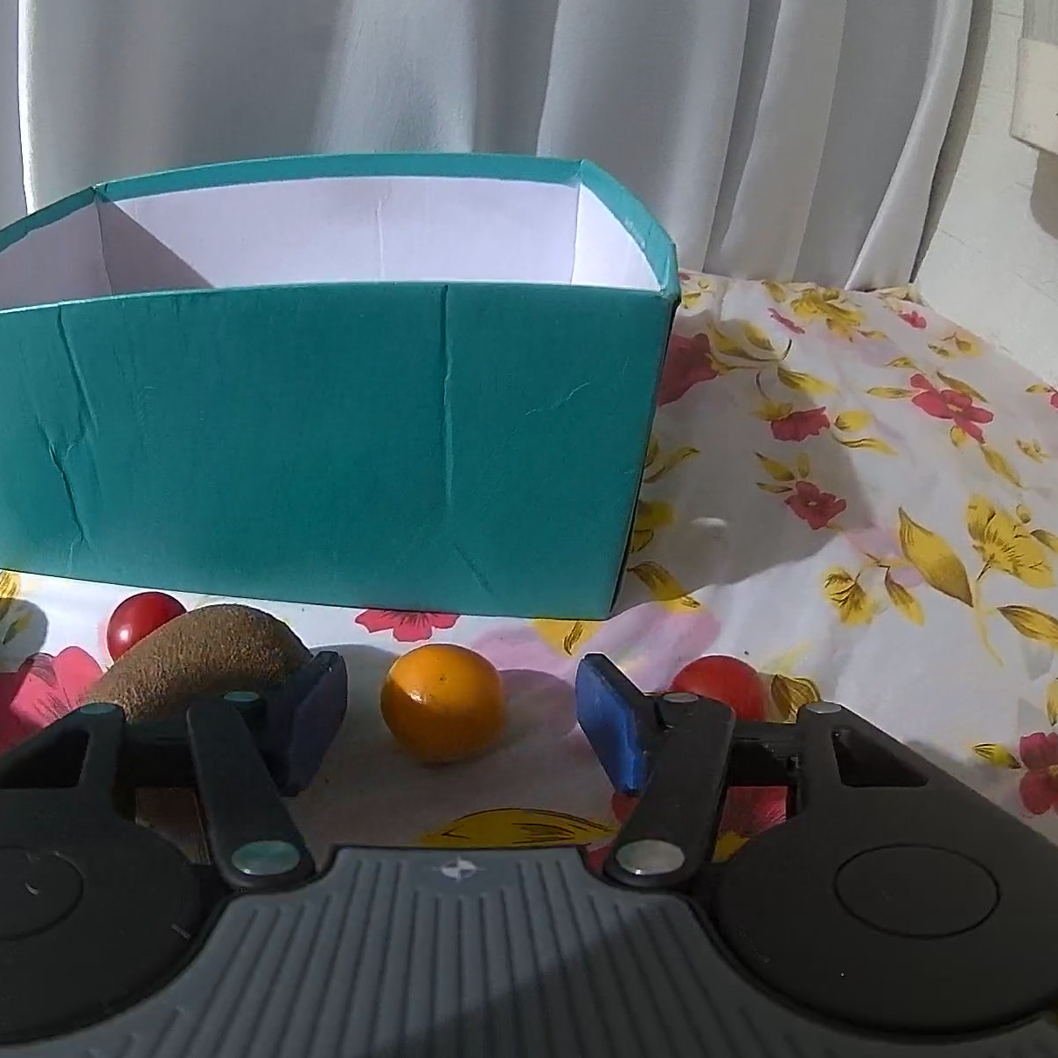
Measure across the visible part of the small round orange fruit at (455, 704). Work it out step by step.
Real span ≈ 2.9 cm
Opposite edges: (380, 704), (504, 704)
Apparent span = 504 - 380 = 124 px
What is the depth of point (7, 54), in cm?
26.7
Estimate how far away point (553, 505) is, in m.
0.178
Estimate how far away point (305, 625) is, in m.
0.205
